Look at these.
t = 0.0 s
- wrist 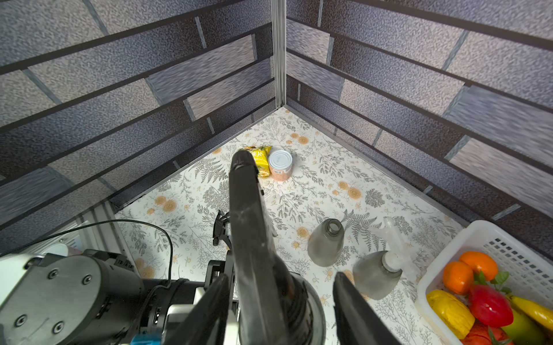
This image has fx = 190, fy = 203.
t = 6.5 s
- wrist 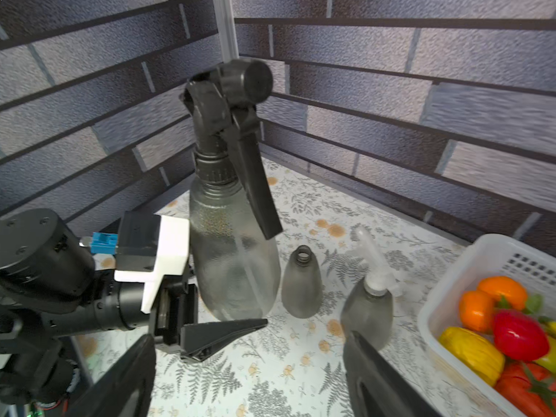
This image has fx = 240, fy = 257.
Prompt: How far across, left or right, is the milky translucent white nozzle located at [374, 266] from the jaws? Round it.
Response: right by 17 centimetres

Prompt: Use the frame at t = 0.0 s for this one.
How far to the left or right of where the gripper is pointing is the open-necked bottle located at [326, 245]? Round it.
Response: right by 9 centimetres

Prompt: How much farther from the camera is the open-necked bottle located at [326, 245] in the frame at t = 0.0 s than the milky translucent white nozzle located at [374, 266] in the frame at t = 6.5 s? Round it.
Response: 6 centimetres

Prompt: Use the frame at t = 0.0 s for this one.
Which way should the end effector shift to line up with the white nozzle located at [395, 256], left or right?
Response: right

